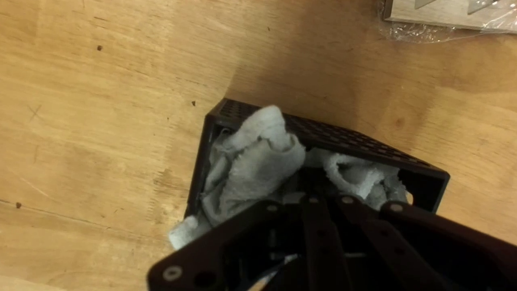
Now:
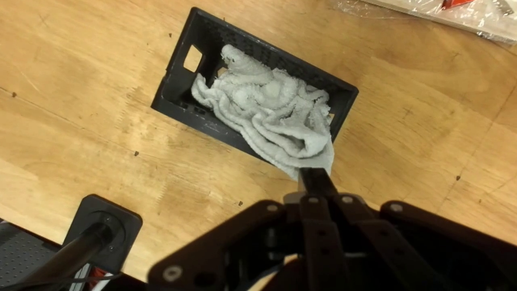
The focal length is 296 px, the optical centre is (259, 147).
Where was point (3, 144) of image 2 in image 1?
[18, 263]
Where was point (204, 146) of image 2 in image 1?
hidden
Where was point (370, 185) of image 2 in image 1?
hidden
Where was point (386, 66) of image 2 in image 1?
[453, 94]
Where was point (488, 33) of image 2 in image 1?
out of view
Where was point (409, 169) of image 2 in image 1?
[489, 204]
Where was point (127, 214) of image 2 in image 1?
out of view
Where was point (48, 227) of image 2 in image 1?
out of view
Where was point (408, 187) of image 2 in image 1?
[489, 223]
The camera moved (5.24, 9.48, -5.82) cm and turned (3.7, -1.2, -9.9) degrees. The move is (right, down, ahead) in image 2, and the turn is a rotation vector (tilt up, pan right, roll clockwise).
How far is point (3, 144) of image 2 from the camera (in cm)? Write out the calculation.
Same point in image 1: (18, 263)
Lens distortion: small
With the camera's turn undone = (18, 263) rotated by (-3.7, 1.2, 9.9) degrees = (5, 240)
Parallax in y = 240 - 144 = 96 px
Pixels from centre = 240 - 147 = 93 px
Depth = (focal length * move down - pixels from centre * move ahead) / parallax = (296 * 9.48 - 93 * (-5.82)) / 96 = (2806.08 - (-541.26)) / 96 = 3347.34 / 96 = 34.9 cm
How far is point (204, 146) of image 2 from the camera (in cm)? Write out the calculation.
Same point in image 1: hidden, so can't triangulate
Estimated depth ~ 35.6 cm
